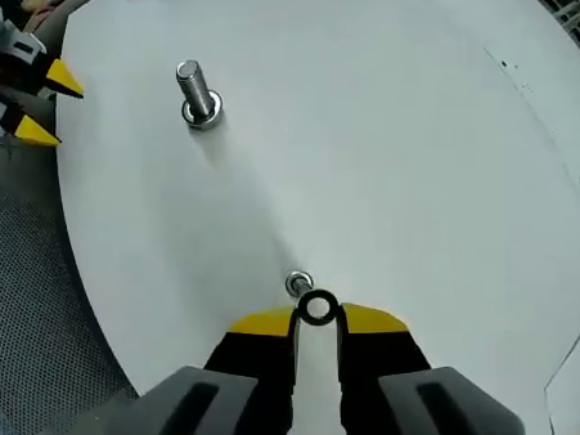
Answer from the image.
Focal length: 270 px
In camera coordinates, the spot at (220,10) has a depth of 26 centimetres.
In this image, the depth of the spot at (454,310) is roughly 20 centimetres.
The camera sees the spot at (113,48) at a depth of 25 centimetres.
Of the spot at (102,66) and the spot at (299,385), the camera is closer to the spot at (299,385).
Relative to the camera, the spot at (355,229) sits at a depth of 22 centimetres.
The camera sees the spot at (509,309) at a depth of 20 centimetres.
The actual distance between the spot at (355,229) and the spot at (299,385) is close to 14 centimetres.
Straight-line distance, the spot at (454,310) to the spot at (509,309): 8 centimetres.
